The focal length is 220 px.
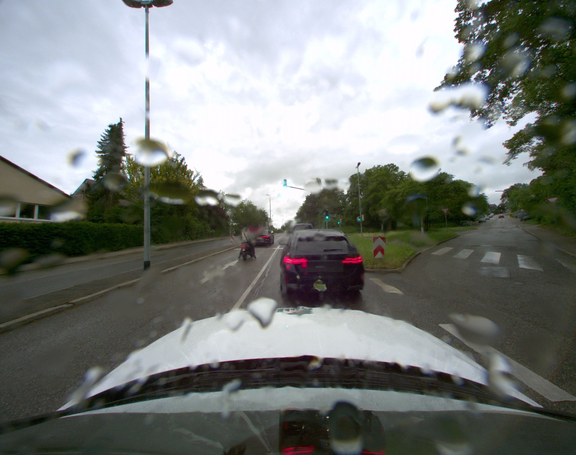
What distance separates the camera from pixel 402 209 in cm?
1971

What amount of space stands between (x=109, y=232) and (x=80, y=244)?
2.53m

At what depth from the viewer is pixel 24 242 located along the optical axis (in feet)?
37.9

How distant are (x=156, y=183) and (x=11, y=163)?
33.4ft

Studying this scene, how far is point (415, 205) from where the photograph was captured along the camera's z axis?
1578 centimetres

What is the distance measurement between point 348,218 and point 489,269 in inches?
1690

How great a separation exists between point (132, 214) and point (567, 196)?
35.3 meters

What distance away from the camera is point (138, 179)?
919 inches

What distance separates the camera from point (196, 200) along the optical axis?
2859cm

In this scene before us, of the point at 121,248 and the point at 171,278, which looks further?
the point at 121,248

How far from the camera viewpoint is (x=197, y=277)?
7.00 metres

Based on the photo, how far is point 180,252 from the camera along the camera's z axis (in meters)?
15.8

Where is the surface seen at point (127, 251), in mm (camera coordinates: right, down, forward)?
(-13432, 2041, 17589)

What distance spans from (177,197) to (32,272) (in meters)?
19.6

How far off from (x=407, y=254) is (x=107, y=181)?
31.6 metres

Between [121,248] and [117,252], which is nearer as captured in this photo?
[117,252]

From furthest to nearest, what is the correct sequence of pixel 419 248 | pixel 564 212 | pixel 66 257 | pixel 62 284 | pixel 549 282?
pixel 564 212 → pixel 66 257 → pixel 419 248 → pixel 62 284 → pixel 549 282

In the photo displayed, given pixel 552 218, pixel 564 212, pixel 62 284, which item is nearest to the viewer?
pixel 62 284

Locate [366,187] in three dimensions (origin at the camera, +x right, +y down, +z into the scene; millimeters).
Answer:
(16683, -8647, 48456)

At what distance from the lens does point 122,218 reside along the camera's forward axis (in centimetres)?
2336

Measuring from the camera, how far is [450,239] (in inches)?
693

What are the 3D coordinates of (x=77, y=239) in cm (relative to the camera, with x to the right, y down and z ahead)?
(-1428, 88, 1436)

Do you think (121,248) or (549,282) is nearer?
(549,282)
